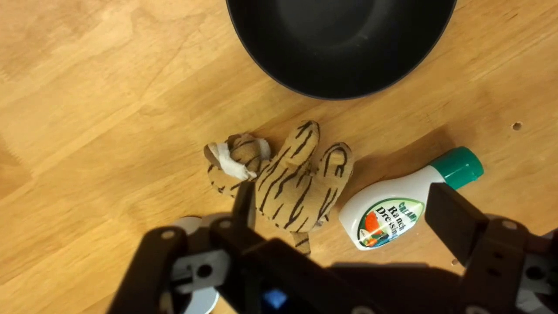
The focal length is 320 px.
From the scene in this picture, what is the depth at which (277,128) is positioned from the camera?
325 millimetres

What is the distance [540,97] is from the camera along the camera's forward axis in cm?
33.0

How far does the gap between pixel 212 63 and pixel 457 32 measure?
0.235m

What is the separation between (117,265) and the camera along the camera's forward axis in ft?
1.205

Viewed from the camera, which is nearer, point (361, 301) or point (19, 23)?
point (361, 301)

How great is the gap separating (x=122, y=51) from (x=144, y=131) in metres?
0.077

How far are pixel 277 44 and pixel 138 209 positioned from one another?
0.226 m

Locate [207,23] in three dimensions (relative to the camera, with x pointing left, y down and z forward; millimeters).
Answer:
(66, -122, 290)

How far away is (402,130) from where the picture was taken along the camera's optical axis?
0.333 metres

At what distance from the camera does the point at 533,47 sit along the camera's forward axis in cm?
31.3

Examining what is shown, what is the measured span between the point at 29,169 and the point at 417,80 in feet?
1.310

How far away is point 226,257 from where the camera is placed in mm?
108

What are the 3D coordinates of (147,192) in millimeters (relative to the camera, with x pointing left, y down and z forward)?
(141, 36, 340)

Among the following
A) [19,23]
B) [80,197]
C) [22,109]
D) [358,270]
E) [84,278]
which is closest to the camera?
[358,270]

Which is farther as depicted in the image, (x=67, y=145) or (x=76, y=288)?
(x=76, y=288)

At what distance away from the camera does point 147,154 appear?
326 mm

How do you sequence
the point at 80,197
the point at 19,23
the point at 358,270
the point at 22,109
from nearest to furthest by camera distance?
the point at 358,270
the point at 19,23
the point at 22,109
the point at 80,197

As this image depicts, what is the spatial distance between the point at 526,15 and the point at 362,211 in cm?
24.2

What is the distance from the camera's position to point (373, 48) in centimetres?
28.9

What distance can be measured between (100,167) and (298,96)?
214mm

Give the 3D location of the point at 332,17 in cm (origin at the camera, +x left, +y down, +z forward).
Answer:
(-4.8, -12.8, 29.1)

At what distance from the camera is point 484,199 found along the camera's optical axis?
36.6 centimetres

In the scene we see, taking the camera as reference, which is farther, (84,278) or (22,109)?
(84,278)
